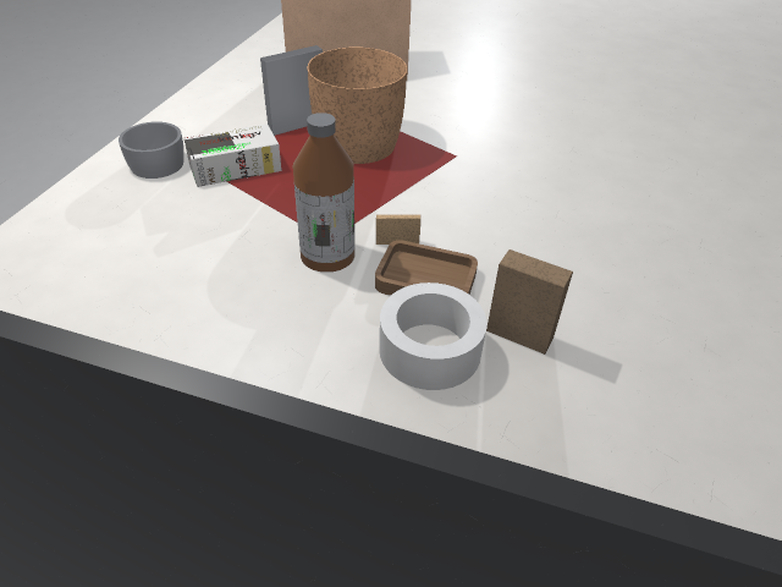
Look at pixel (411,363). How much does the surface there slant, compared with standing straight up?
0 degrees
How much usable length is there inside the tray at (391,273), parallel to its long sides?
99 millimetres
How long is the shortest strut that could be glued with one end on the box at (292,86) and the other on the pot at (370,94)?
19 millimetres
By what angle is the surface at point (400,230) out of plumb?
0 degrees
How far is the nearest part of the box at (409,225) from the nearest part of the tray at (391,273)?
15 millimetres
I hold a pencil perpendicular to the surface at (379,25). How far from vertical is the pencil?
90 degrees
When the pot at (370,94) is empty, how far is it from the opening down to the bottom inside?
116 millimetres
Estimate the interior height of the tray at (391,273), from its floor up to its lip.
13 millimetres
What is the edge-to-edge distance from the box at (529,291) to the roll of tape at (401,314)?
15 millimetres
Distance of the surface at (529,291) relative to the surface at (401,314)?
136 millimetres
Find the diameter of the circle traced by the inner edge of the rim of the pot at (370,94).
141 millimetres
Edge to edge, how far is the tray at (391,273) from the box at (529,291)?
36 millimetres
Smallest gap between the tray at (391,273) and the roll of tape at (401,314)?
13 millimetres
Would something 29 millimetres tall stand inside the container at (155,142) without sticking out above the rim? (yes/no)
yes
